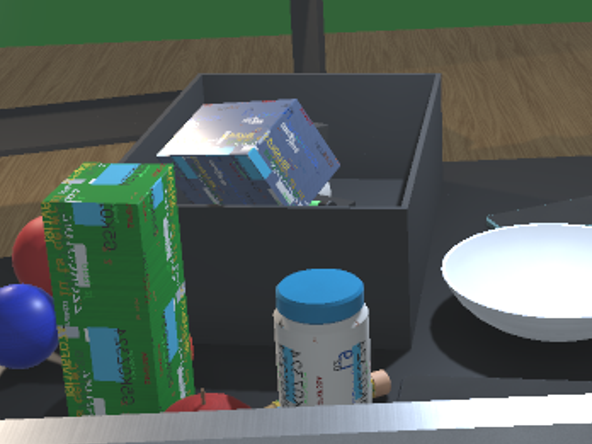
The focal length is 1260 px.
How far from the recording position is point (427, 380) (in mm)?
936

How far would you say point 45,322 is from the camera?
98.1 cm

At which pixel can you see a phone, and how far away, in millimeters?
[572,211], 1221 millimeters

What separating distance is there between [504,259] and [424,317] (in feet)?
0.32

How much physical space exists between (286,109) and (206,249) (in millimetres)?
128

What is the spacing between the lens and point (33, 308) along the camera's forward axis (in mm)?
978

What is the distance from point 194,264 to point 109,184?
207mm

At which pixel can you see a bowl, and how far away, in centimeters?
[557, 279], 108.2 centimeters

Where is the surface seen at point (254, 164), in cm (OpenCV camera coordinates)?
(-3.3, -4.5, 98.3)

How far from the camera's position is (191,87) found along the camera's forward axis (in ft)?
4.26

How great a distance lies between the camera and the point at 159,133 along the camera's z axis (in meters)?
1.19

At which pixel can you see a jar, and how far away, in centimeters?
(322, 339), 81.0 centimeters

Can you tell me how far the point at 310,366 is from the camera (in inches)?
32.22

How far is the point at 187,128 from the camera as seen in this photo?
3.543ft

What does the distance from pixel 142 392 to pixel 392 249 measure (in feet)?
0.79

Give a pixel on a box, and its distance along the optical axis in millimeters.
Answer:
[119,290], 799 millimeters

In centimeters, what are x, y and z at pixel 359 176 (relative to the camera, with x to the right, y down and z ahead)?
(6.9, -5.0, 135.2)

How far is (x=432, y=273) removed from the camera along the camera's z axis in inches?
44.44
